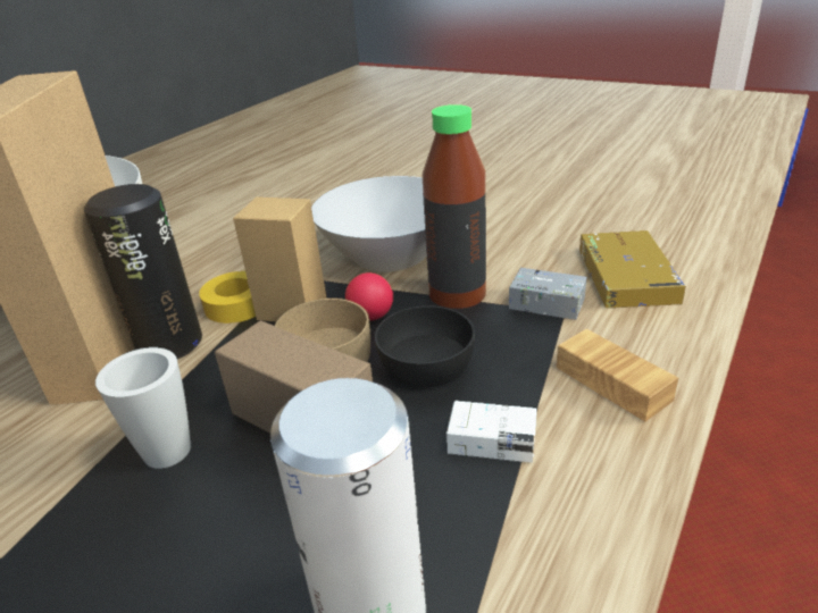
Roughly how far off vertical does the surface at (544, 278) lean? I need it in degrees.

90

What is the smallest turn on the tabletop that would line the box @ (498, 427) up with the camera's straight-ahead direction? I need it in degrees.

75

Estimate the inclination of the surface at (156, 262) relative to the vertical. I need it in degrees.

0

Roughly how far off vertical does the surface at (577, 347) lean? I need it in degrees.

89

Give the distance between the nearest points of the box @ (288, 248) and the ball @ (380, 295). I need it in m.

0.03

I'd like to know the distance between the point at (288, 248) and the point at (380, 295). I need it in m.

0.08

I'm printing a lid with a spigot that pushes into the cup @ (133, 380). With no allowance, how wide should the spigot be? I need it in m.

0.04

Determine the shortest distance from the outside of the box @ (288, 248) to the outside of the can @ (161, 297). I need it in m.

0.05

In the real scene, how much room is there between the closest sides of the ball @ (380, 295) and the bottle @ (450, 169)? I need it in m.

0.04

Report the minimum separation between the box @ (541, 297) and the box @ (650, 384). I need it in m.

0.04

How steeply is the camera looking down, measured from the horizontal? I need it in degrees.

33

